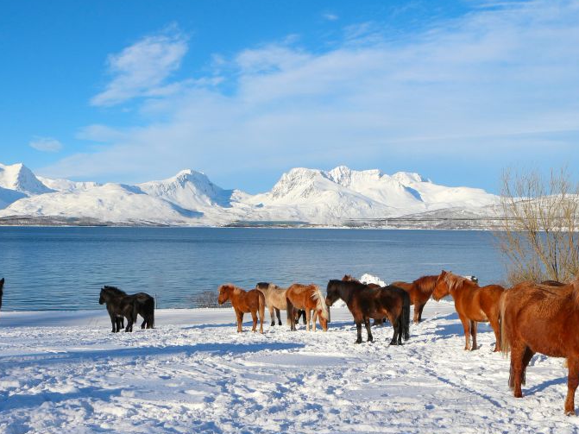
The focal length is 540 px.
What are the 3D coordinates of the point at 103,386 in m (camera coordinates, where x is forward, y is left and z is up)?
(7.14, 2.51, -2.29)

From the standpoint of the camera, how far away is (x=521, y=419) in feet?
20.0

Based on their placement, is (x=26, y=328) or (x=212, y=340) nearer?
(x=212, y=340)

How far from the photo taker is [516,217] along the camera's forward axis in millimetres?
20296

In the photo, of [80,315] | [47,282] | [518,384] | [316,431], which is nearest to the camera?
[316,431]

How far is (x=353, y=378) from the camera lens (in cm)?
826

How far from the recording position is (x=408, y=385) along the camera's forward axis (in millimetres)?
7818

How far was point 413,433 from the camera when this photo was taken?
560 cm

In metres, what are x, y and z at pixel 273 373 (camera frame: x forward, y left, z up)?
(8.51, 0.25, -2.48)

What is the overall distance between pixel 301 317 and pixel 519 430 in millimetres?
14711

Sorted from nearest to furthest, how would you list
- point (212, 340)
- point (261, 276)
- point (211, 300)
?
point (212, 340)
point (211, 300)
point (261, 276)

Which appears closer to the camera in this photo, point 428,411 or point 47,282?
point 428,411

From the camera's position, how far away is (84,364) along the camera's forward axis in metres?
8.83

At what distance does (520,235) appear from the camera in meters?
21.5

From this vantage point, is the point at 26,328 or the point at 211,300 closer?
the point at 26,328

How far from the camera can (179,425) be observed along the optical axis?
575 centimetres

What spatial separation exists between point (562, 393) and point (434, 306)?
56.9 feet

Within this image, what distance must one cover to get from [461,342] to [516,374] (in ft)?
18.3

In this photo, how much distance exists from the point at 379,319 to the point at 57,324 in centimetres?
1387

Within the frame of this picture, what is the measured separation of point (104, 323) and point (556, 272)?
17.5 m

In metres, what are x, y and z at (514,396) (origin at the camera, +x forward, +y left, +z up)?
(7.11, -2.94, -2.35)

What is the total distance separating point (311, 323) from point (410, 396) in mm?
8873

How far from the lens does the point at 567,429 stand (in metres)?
5.76
